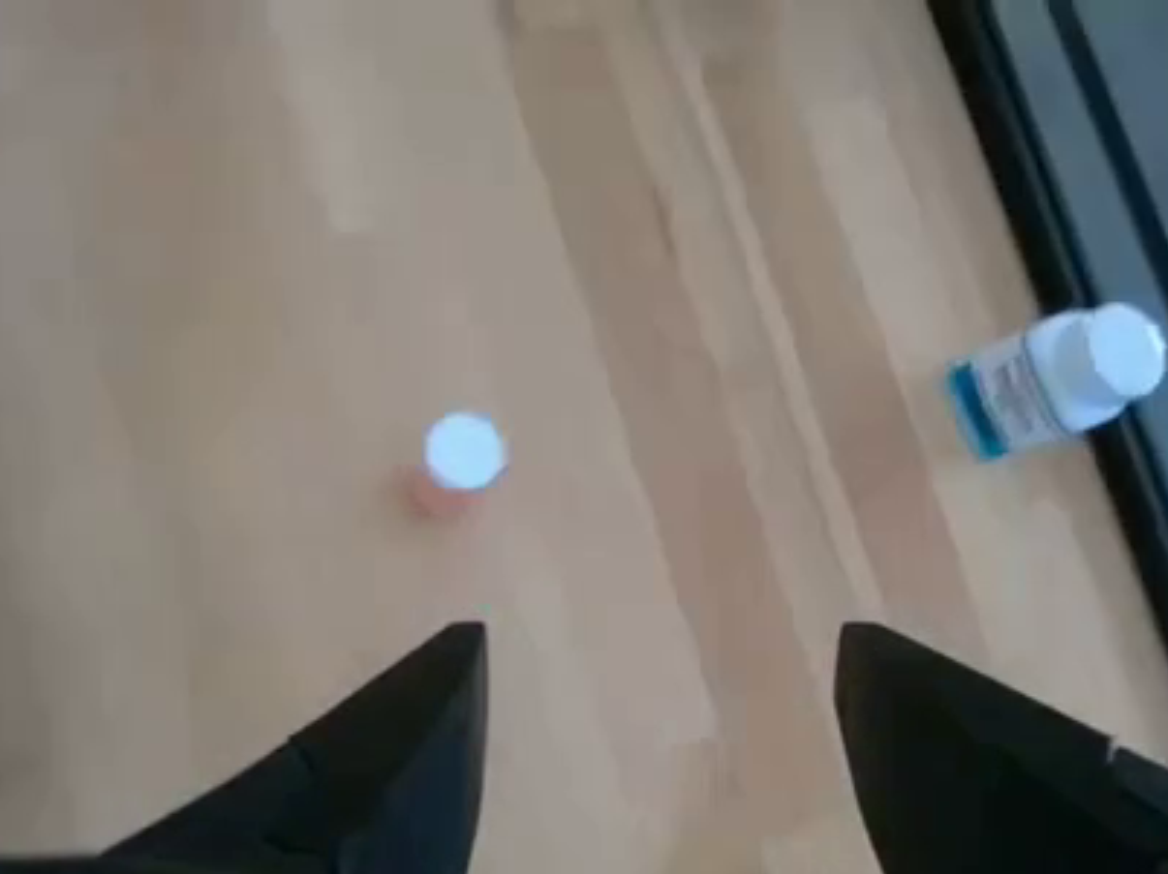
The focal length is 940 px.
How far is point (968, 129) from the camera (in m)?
0.49
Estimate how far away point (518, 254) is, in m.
0.40
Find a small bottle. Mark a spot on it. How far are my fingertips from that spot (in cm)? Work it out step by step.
Where the fingertips would meet: at (653, 668), depth: about 10.9 cm
Small bottle: at (1056, 378), depth: about 39.2 cm
Forward = object depth - fingertip depth = 39.2 - 10.9 = 28.3 cm
Right of the fingertips: about 19.8 cm
Down from the fingertips: about -7.3 cm
Total distance = sqrt(forward^2 + right^2 + down^2) = sqrt(28.3^2 + 19.8^2 + (-7.3)^2) = 35.3 cm
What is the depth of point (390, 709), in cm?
8.3
